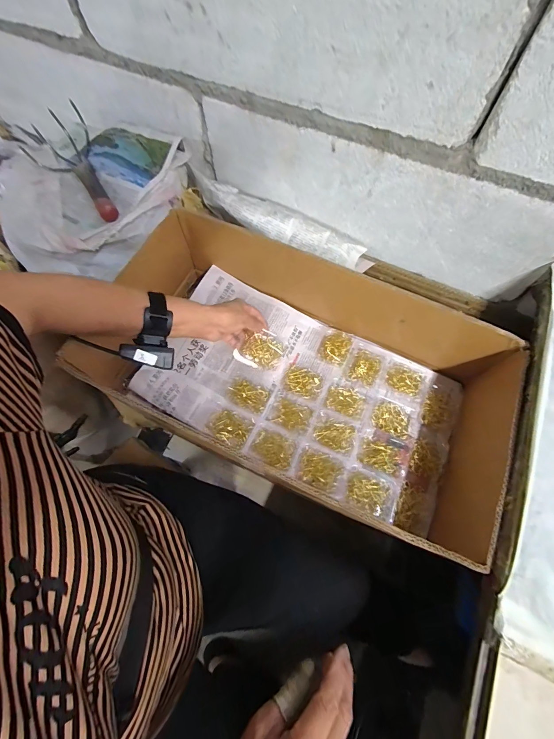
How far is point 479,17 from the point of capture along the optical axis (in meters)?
0.31

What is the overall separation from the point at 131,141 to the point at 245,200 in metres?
0.22

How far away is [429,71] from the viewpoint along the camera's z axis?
355mm

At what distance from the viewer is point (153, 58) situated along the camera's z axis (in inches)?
18.91

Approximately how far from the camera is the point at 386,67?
0.37m

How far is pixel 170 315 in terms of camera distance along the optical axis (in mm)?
419

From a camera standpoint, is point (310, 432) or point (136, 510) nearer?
point (136, 510)

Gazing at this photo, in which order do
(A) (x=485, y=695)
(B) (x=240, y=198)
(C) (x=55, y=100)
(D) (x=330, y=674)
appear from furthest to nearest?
1. (C) (x=55, y=100)
2. (B) (x=240, y=198)
3. (A) (x=485, y=695)
4. (D) (x=330, y=674)

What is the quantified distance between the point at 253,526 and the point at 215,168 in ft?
2.26

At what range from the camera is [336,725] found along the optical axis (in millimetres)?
243

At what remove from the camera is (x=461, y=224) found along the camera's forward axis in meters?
0.49

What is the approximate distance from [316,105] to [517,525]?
592 millimetres

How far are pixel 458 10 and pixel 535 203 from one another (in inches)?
9.34

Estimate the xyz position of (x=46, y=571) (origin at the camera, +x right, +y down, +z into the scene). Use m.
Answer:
(-0.162, 0.142, 0.219)

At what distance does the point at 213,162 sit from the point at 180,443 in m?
0.83

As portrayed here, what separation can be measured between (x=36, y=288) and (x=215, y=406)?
30.1 cm

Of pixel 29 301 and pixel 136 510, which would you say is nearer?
pixel 29 301

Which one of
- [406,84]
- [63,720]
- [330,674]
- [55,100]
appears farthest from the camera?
[55,100]

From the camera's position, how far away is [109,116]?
61.9cm

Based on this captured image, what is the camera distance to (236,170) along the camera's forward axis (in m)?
0.59

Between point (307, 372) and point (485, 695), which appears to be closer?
point (485, 695)

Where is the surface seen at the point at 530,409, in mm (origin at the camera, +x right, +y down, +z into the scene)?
(331, 52, 407)

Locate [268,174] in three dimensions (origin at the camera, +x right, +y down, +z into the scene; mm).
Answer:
(-15, -353, 564)
